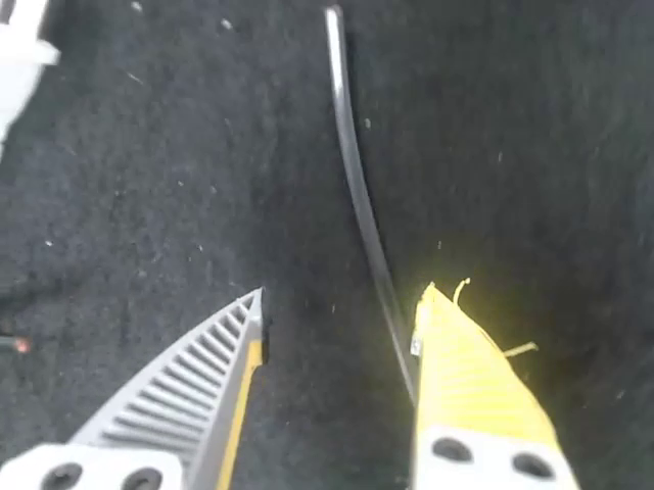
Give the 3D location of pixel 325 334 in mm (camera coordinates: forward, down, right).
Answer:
(147, 31, 3)

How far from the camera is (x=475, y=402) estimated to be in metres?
0.088

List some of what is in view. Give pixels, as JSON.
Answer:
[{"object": "thin black cable", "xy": [359, 195]}]

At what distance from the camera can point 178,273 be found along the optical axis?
14.1 centimetres

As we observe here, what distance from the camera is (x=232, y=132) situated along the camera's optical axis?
5.42 inches

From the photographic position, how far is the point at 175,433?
3.20 inches

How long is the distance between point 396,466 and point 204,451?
0.096m

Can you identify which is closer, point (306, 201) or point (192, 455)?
point (192, 455)

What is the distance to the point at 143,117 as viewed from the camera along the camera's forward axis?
13.5cm

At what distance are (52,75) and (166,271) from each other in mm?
64

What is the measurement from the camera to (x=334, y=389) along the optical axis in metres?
0.149

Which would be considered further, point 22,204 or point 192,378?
point 22,204

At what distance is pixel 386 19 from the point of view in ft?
0.453

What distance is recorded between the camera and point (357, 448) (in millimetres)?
152

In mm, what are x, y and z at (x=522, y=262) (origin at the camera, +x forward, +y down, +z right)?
(149, 8, 67)

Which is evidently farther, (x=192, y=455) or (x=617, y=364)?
(x=617, y=364)

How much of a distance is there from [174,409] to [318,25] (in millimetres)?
110

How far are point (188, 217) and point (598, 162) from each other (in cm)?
12.9
